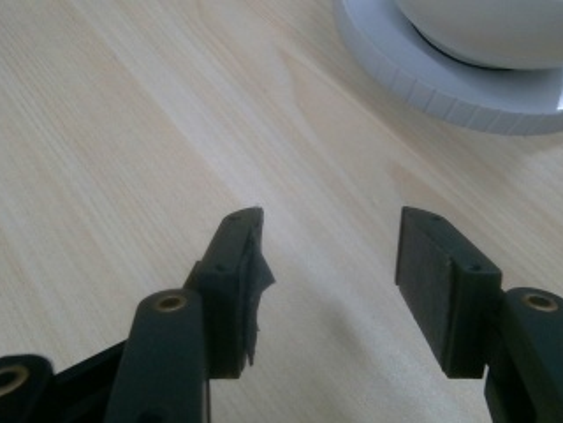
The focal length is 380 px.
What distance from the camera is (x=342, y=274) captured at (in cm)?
14.9

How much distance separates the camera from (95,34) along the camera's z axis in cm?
20.1

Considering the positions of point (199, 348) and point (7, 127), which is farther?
point (7, 127)

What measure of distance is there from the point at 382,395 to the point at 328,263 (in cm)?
5.0

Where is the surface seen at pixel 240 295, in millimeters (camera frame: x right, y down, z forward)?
(-8, 16, 76)

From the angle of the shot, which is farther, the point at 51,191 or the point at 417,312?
the point at 51,191

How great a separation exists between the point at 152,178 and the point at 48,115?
61 mm

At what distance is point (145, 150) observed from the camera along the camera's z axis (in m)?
0.171

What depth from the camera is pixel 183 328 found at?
6.3 centimetres

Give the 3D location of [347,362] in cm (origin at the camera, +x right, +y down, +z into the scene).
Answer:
(2.4, 5.4, 13.5)

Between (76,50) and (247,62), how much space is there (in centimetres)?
8.6

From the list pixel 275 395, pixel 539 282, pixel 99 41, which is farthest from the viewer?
pixel 99 41

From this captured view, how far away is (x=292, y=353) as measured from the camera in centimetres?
13.6

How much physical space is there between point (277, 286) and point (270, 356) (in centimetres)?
2.5

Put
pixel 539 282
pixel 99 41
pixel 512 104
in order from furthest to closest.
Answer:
pixel 99 41 → pixel 512 104 → pixel 539 282

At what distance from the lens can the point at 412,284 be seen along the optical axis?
9.4 cm

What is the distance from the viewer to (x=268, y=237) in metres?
0.155

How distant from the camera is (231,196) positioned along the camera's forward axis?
0.534ft

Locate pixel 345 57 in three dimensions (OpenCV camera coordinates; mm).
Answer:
(34, -81, 200)

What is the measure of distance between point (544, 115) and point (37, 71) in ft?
0.791

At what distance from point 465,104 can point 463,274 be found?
0.130m

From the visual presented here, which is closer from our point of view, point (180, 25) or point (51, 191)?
point (51, 191)

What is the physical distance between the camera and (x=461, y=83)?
0.577 feet
